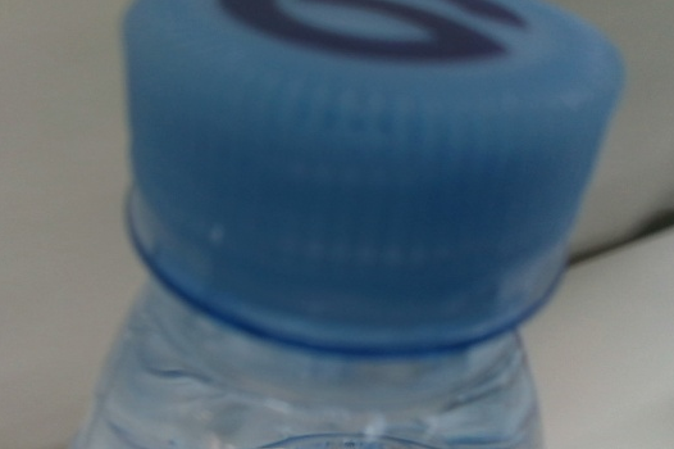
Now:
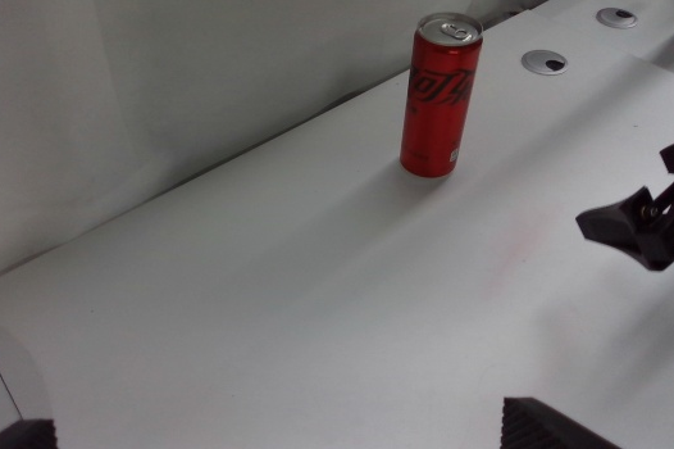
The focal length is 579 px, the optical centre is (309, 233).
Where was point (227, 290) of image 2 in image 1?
out of view
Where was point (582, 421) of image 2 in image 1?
out of view
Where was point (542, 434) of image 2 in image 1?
on the gripper
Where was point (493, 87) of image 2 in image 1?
out of view
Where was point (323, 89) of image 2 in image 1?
[644, 225]
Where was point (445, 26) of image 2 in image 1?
out of view
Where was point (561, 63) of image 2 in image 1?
out of view
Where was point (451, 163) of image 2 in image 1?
out of view
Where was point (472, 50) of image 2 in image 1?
out of view
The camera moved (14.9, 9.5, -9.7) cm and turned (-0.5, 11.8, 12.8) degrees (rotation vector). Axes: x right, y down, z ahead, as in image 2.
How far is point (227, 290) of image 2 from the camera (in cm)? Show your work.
Same point in image 1: out of view, so can't triangulate
Estimated depth: about 46.5 cm
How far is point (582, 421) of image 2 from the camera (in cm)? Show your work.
Same point in image 1: out of view, so can't triangulate
Estimated depth: about 38.3 cm
